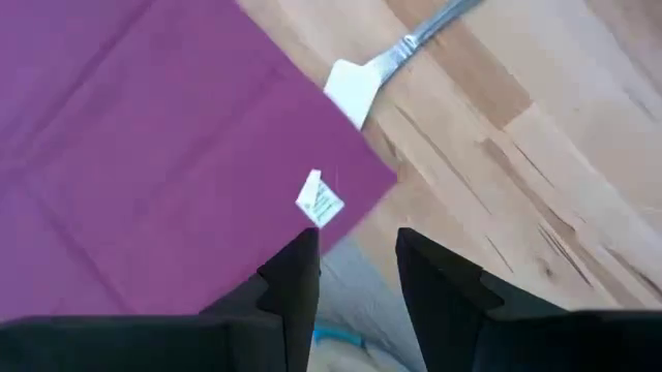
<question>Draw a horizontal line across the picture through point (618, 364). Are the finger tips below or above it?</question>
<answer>above</answer>
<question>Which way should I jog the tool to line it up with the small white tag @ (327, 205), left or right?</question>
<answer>left</answer>
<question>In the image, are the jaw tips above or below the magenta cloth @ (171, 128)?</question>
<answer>below</answer>
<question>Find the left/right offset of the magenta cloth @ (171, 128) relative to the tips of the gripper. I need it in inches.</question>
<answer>left 5.3 in</answer>
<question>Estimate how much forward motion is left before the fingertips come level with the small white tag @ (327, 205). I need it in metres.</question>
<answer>0.126 m</answer>
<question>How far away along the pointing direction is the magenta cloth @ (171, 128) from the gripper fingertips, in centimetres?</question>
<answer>16.3 cm</answer>
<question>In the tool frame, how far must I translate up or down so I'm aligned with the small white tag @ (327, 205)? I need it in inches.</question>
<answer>down 1.6 in</answer>
